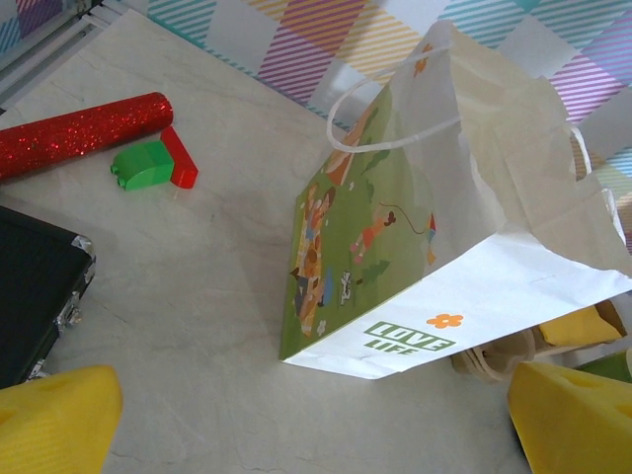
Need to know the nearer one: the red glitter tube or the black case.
The black case
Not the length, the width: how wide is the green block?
58 millimetres
